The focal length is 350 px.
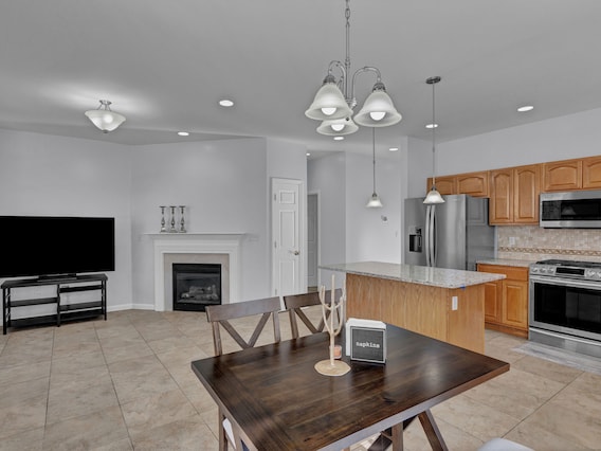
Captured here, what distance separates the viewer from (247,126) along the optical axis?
4.74m

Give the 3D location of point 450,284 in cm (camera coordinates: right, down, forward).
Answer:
(111, 44, 263)

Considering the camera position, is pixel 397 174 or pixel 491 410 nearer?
pixel 491 410

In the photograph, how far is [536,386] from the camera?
9.91 feet

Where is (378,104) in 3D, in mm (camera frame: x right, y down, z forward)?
(402, -630, 1819)

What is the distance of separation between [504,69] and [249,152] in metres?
3.49

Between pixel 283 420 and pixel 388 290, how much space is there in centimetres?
256

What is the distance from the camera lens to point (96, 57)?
2690 millimetres

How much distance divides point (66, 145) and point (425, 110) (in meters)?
5.07

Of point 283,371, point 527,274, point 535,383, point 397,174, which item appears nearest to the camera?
point 283,371

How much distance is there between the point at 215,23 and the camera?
7.49ft

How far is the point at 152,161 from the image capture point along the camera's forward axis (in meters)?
5.60

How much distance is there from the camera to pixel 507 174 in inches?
184

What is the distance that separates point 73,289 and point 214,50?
156 inches

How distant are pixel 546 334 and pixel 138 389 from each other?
432 cm

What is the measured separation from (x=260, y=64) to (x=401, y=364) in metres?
2.49

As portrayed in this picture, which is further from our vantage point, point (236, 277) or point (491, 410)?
point (236, 277)

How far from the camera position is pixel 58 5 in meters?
2.04

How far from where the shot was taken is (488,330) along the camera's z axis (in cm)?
462

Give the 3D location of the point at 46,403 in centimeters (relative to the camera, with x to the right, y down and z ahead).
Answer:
(-199, 140, 264)

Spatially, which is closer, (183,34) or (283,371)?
(283,371)

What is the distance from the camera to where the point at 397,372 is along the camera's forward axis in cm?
154

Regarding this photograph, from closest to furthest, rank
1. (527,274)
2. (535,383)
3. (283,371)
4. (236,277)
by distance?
(283,371), (535,383), (527,274), (236,277)
